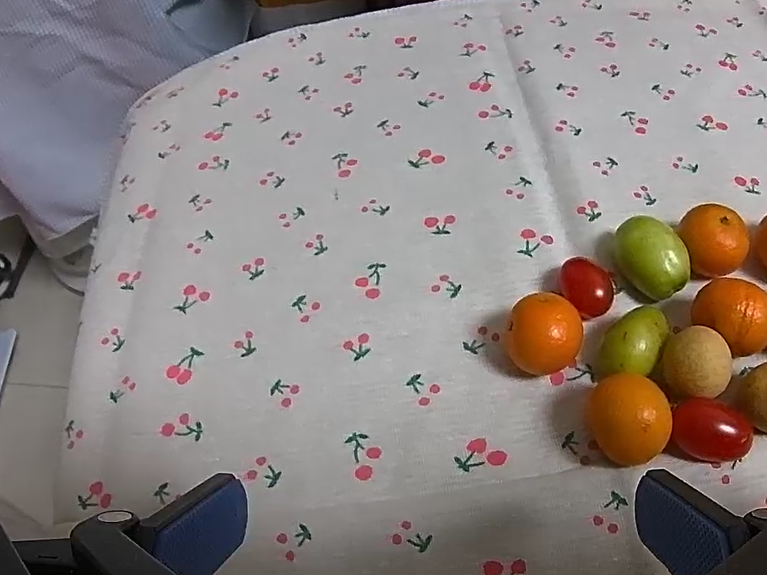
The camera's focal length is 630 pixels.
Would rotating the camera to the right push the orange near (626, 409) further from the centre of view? no
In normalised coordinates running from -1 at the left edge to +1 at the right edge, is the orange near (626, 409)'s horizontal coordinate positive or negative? positive
